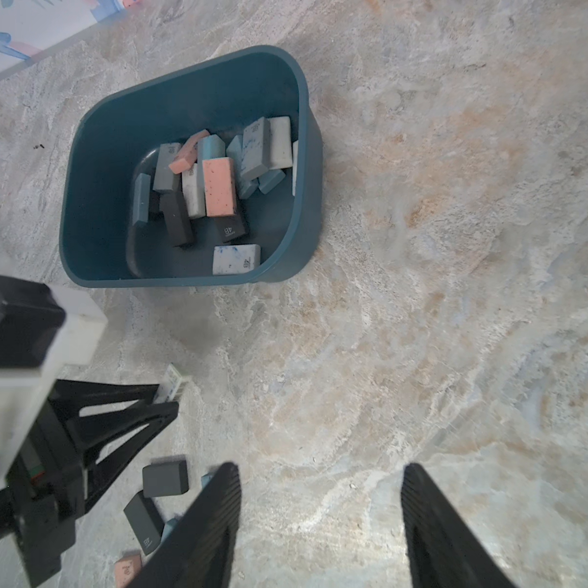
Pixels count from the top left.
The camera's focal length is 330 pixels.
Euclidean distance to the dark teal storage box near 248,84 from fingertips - 27.8 cm
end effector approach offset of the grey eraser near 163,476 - 13.2 cm
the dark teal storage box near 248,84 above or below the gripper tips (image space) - above
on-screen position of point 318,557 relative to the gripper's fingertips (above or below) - below
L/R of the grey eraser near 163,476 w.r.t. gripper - left
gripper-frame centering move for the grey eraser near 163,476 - left by 14.4 cm; down by 17.9 cm
